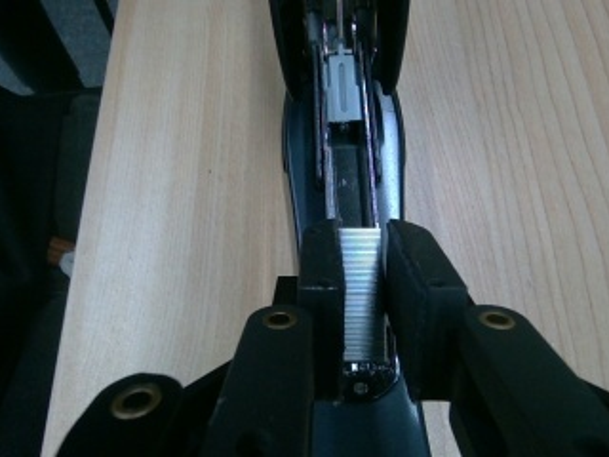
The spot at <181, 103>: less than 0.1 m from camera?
nope
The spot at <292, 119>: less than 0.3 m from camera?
yep
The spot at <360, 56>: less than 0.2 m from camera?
yep
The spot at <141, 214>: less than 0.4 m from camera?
yep
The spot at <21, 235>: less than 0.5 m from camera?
yep
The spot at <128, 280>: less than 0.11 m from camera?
nope
